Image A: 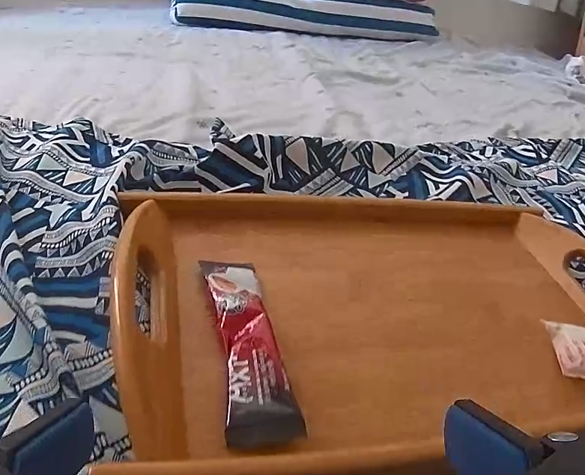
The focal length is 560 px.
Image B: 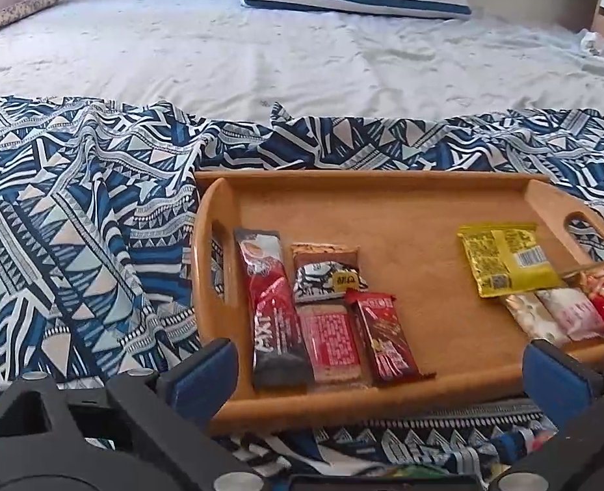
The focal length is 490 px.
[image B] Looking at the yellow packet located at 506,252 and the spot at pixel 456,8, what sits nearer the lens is the yellow packet located at 506,252.
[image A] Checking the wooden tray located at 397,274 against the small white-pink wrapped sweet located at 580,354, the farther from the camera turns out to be the wooden tray.
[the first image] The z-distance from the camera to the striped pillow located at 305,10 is one hundred twenty-one centimetres.
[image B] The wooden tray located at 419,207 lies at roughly forty-five centimetres from the camera.
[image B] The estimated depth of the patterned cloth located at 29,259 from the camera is thirty-five centimetres.
